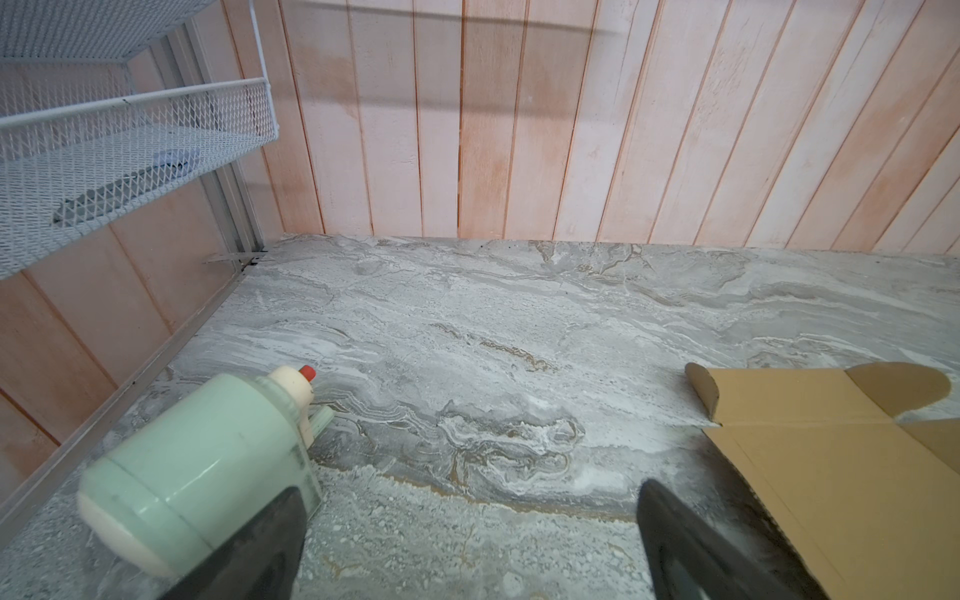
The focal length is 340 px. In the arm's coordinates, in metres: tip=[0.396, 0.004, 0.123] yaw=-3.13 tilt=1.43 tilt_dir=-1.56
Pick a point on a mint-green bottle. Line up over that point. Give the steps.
Mint-green bottle: pixel (208, 456)
Spot straight below the gripper: below the picture
Error right in the picture ≈ -0.101 m
Error up in the picture ≈ 0.030 m
Picture right, in the arm's axes = (cos(yaw), sin(yaw)) = (cos(-3.13), sin(-3.13)) = (-1.000, -0.012)
Picture up, in the arm's axes = (-sin(yaw), cos(yaw)) = (0.012, -1.000)
Move = error right · picture right + error up · picture up = -0.101 · (-1.000, -0.012) + 0.030 · (0.012, -1.000) = (0.101, -0.029) m
Target = tip + move = (0.396, 0.004) + (0.101, -0.029) = (0.497, -0.025) m
Length of the move = √(0.101² + (-0.029)²) = 0.105 m
Lined up already (within 0.02 m)? 0.105 ≥ 0.02, so no
